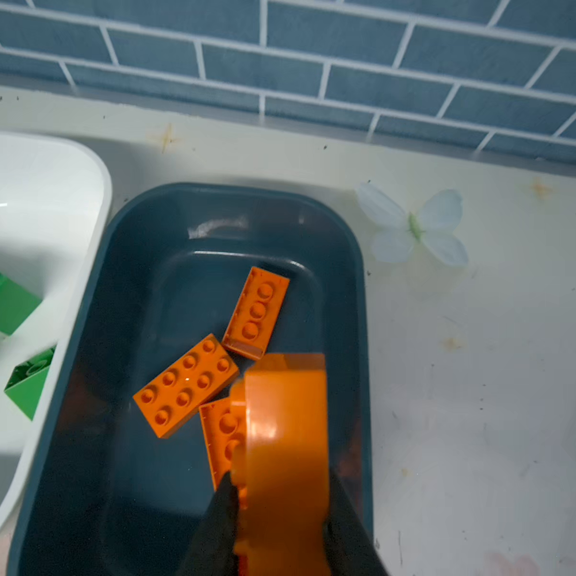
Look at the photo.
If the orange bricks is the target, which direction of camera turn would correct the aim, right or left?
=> Left
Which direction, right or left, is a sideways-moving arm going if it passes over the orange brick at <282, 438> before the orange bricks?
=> Left
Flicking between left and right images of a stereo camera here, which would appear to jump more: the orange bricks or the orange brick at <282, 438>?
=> The orange brick
